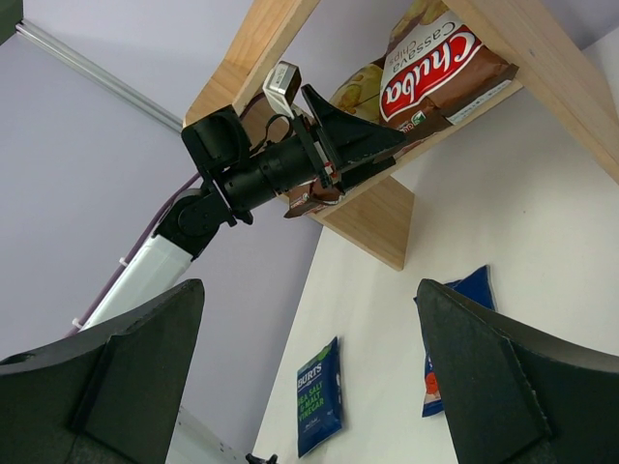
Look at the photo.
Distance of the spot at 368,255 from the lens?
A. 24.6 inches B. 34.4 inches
B
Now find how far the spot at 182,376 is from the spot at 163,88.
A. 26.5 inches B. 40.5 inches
B
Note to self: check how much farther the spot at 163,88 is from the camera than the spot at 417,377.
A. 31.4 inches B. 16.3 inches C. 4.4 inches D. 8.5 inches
B
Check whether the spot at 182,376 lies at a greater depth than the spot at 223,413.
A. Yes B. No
B
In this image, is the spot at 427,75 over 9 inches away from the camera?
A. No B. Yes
B
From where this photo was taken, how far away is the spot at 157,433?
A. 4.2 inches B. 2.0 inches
A
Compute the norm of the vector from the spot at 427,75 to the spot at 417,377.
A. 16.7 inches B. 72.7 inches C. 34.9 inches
A
